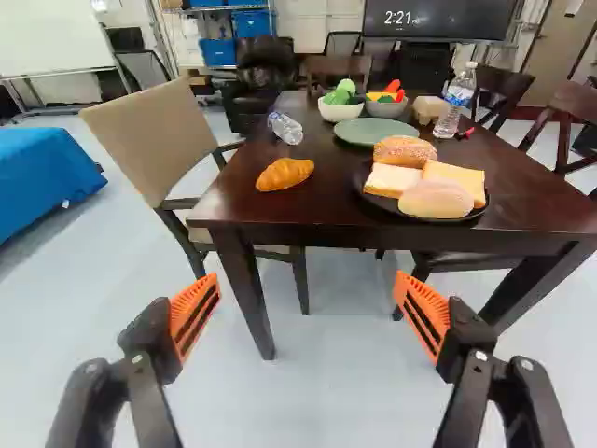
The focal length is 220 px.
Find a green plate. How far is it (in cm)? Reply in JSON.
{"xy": [361, 131], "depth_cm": 71.0}
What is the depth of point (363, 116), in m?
0.828
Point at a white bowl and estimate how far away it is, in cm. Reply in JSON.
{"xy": [332, 112], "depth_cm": 75.7}
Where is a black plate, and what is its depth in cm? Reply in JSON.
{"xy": [388, 204], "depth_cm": 39.8}
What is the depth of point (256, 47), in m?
2.491
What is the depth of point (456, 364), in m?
0.109
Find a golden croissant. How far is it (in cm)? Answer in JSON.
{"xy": [286, 172], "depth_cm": 44.1}
